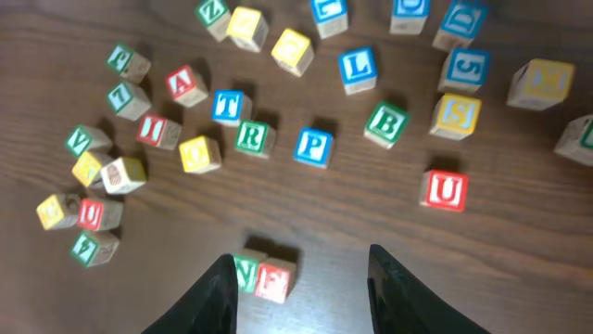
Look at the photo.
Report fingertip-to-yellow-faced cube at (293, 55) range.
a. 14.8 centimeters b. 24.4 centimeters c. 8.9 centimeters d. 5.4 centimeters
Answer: b.
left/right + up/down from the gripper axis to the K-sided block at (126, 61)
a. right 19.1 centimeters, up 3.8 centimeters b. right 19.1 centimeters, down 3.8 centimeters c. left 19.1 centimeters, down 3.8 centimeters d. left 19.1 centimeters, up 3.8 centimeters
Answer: d.
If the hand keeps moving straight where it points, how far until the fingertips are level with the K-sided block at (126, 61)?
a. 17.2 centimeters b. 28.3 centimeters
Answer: b.
